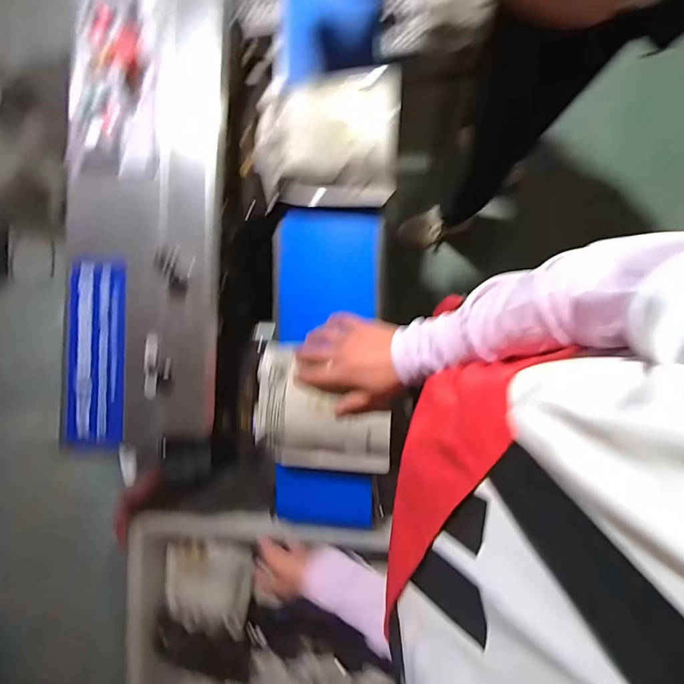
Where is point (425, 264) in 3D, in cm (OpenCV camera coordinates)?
(28.1, -26.1, 139.2)

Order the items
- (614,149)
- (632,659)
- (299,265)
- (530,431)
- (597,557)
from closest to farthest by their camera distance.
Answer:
(632,659) → (597,557) → (530,431) → (299,265) → (614,149)

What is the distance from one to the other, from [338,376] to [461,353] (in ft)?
0.49

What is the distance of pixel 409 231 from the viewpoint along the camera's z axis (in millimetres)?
1379

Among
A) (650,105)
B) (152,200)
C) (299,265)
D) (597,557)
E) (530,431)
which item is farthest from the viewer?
(650,105)

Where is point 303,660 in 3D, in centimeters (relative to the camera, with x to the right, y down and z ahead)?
(-6.2, 51.8, 67.6)

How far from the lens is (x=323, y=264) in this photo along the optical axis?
0.58 m

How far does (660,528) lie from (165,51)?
646 millimetres

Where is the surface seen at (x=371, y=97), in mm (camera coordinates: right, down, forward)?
(35, -297, 505)

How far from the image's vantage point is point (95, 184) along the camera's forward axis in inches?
19.85

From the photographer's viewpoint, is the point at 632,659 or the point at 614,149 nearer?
the point at 632,659

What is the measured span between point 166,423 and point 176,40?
47.0cm

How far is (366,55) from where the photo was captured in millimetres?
583

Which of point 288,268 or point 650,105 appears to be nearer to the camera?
point 288,268

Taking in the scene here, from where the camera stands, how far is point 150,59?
50.7 centimetres

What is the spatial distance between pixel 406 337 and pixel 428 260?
997 millimetres

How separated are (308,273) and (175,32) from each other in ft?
1.09

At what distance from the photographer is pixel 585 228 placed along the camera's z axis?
131.8 centimetres

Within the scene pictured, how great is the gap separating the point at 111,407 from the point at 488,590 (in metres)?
0.46

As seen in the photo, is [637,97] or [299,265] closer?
[299,265]

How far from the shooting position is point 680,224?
4.465ft

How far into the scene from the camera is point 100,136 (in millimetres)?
497

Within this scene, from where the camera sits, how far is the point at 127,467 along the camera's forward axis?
691 mm
